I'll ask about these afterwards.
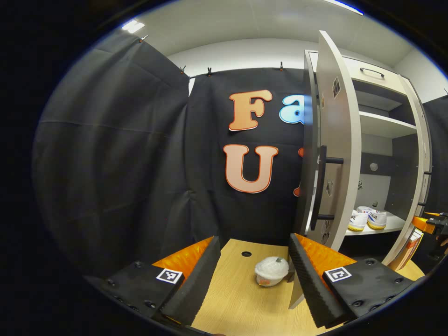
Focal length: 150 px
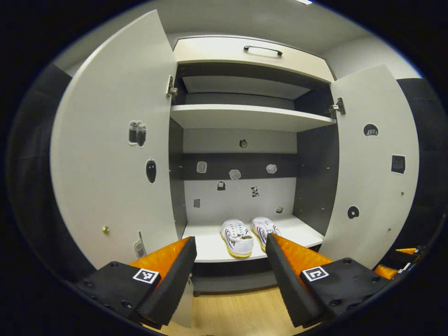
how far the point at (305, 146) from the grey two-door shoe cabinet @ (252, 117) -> They're about 30.6 cm apart.
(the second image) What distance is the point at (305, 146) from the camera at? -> 55.2 cm.
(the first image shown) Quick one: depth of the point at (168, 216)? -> It's 78.9 cm away.
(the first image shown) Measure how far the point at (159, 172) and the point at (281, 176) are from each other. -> I get 67.6 cm.
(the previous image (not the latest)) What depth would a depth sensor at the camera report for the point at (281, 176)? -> Looks like 78.4 cm.
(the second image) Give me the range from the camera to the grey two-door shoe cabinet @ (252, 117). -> Its depth is about 40.3 cm.
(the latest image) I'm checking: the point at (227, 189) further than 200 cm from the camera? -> No
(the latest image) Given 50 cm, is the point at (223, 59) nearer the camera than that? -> Yes
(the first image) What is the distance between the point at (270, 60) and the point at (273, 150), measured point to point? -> Estimated: 81.4 cm.
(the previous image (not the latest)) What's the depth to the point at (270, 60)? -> That's 81.2 cm.
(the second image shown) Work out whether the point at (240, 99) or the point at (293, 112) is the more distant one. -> That would be the point at (240, 99).
